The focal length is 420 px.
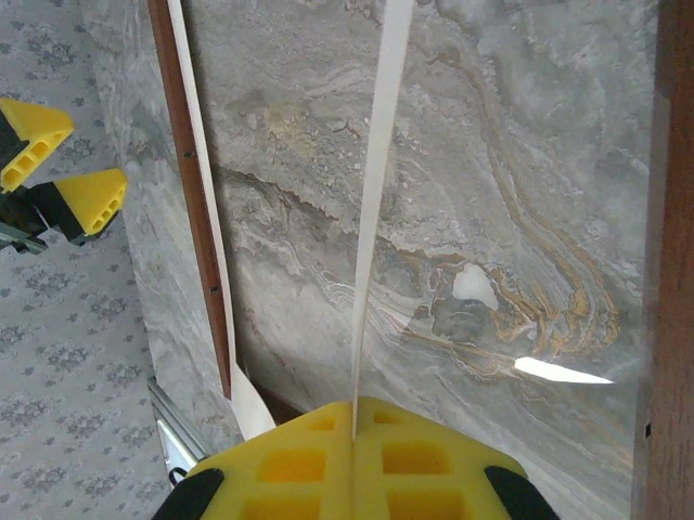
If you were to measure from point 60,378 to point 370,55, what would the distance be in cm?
64.4

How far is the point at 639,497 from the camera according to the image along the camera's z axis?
143mm

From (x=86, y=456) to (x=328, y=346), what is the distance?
597mm

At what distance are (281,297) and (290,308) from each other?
0.011 m

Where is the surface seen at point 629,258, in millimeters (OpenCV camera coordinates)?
(87, -1, 131)

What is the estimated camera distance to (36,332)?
1.860 ft

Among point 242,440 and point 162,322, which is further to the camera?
point 162,322

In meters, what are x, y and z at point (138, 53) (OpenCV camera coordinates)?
(-0.196, -0.193, 0.390)

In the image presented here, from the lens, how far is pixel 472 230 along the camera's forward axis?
0.170m

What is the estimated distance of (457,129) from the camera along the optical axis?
0.165 metres

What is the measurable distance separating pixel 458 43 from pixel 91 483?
2.619 feet

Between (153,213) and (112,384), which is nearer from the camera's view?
(153,213)

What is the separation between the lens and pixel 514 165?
15.1 centimetres

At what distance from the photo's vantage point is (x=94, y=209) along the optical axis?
1.239 feet

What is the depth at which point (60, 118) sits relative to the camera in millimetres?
288

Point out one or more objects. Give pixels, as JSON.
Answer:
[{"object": "mat", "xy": [374, 217]}]

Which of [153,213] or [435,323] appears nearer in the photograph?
[435,323]

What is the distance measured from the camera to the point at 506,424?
0.180 metres
